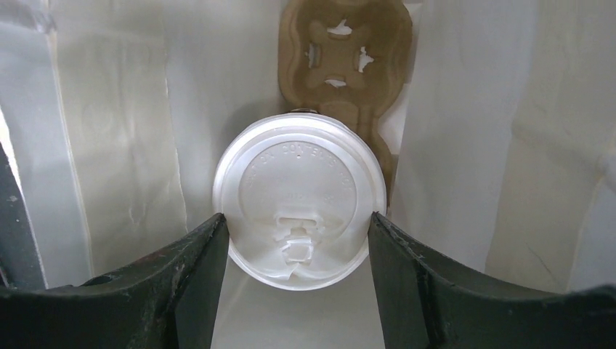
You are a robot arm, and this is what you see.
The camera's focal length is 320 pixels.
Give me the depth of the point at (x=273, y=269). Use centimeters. 16 centimeters
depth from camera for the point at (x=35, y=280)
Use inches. 10 inches
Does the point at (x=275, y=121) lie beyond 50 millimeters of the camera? yes
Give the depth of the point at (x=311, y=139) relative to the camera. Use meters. 0.14 meters
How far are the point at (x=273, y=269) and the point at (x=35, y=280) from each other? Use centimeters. 23 centimeters
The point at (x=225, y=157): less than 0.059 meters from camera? no
